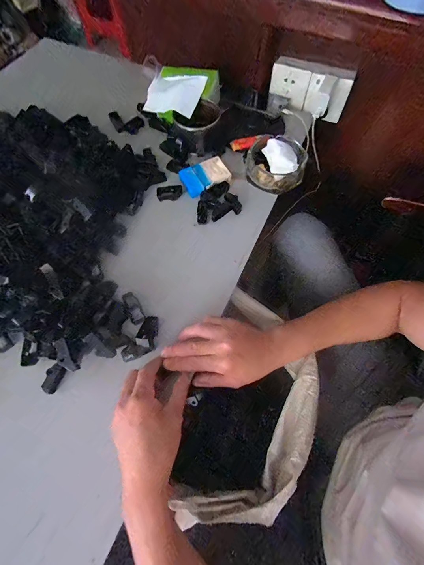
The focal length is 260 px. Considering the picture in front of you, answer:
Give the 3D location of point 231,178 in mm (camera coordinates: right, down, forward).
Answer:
(39, -206, 521)

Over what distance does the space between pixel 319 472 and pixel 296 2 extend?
79.3cm

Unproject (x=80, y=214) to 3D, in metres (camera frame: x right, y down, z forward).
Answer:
(-0.222, -0.115, 0.443)

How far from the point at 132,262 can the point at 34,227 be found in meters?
0.160

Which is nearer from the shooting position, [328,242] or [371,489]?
[371,489]

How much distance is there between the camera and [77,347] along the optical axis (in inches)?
14.61

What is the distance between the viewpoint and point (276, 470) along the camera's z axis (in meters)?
0.377

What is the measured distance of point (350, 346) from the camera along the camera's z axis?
439mm

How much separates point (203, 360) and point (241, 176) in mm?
360

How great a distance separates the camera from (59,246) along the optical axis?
16.86 inches

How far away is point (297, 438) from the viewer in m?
0.379

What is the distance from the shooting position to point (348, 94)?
1.851 feet

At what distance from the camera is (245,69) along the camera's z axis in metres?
0.614

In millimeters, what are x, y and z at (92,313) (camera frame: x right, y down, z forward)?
(-183, 47, 404)

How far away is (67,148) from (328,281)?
1.714 feet

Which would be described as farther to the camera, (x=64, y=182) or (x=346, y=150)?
(x=346, y=150)

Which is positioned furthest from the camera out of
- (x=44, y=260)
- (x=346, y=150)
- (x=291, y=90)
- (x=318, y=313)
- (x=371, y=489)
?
(x=346, y=150)

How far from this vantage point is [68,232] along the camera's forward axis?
1.432 feet

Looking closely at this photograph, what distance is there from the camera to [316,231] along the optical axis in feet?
1.680

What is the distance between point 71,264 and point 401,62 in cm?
66.8

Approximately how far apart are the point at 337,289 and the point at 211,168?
0.333m

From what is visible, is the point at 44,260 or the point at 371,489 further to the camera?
the point at 44,260

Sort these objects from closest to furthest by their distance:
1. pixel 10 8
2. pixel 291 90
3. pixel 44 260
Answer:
pixel 44 260
pixel 291 90
pixel 10 8
